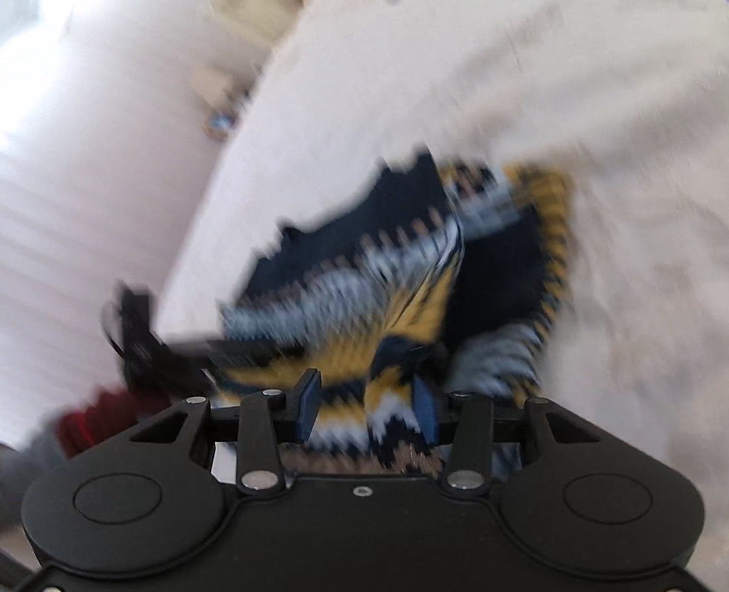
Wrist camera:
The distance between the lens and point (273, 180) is 57.4 centimetres.
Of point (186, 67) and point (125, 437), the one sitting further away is point (186, 67).
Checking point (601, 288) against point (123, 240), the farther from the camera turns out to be point (123, 240).
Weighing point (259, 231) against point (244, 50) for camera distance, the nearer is point (259, 231).
